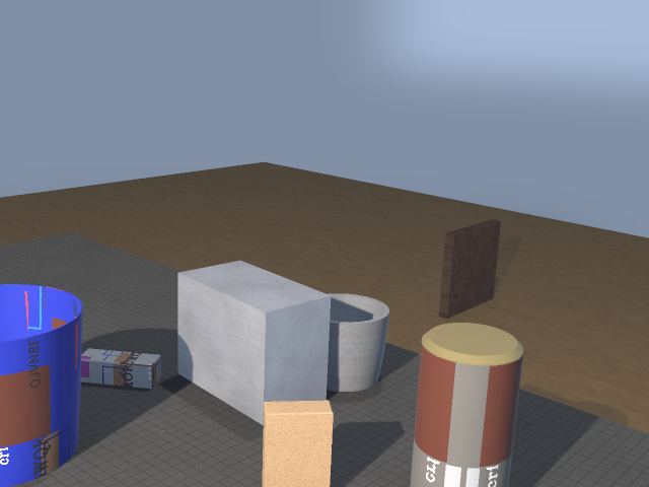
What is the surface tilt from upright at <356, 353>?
5°
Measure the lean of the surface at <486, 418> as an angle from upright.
0°
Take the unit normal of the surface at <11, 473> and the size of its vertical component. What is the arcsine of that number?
4°
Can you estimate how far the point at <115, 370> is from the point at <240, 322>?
14 cm
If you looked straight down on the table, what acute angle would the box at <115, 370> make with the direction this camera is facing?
83°
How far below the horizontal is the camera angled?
15°
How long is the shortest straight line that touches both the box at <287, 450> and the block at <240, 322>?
9 cm
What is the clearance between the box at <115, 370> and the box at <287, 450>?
18 cm
